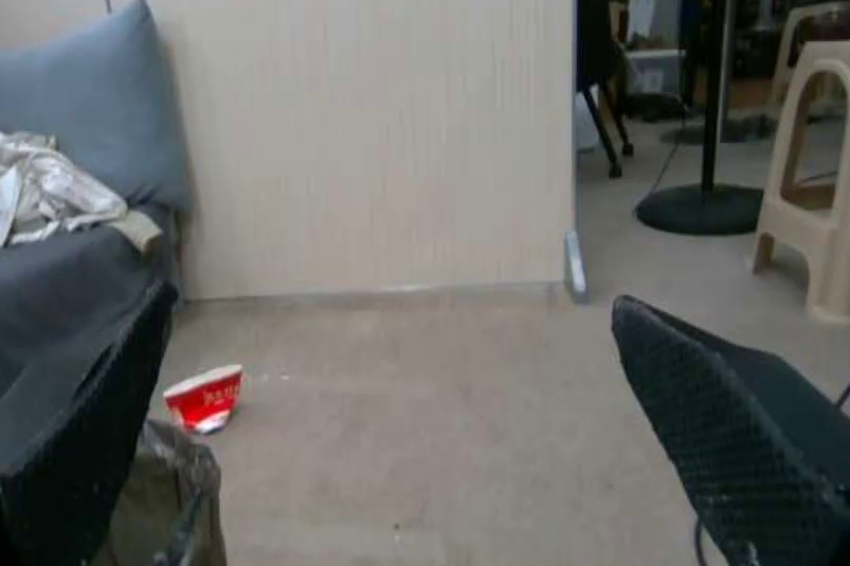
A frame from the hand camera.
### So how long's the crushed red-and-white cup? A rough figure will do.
5in

